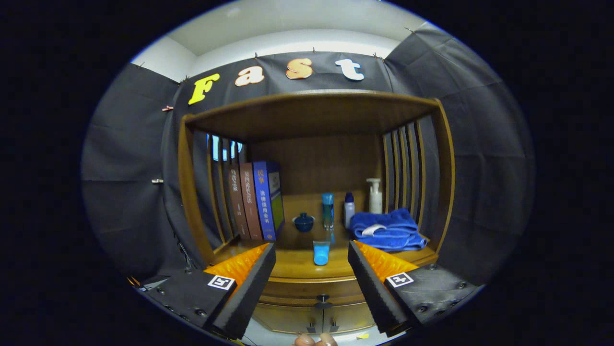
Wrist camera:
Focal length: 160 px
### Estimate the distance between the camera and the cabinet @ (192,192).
25 centimetres.

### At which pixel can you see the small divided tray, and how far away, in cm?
Not in view.

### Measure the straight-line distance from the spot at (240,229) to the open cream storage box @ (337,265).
No open cream storage box in view.

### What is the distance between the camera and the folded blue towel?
32 centimetres.

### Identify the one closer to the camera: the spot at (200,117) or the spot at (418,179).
The spot at (200,117).

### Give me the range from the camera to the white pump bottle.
49 centimetres.

